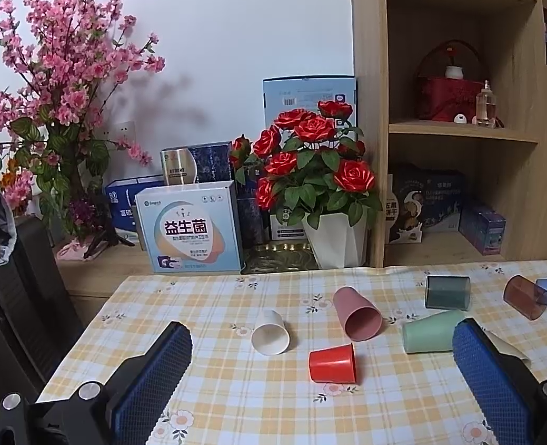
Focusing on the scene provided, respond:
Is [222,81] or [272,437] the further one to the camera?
[222,81]

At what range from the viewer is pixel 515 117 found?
662 mm

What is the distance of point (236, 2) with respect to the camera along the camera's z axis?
2.822ft

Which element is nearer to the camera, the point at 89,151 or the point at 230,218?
the point at 230,218

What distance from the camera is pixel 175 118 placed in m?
1.02

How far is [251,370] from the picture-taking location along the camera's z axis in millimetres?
497

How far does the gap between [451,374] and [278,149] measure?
540mm

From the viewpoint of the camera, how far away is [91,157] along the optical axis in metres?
0.99

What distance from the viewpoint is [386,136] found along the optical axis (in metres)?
0.62

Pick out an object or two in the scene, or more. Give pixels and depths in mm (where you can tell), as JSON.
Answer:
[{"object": "red cup", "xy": [333, 363], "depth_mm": 432}, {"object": "black chair", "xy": [7, 301]}]

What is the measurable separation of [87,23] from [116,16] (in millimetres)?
119

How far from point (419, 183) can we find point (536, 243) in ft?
1.27

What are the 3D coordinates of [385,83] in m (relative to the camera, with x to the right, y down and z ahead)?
(0.217, -0.283, 0.582)

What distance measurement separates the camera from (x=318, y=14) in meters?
0.85

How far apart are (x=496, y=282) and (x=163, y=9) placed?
4.226ft

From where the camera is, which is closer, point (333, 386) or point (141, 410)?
point (141, 410)

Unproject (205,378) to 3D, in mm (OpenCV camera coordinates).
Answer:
(-119, 253, 485)

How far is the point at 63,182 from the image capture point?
95.1 cm
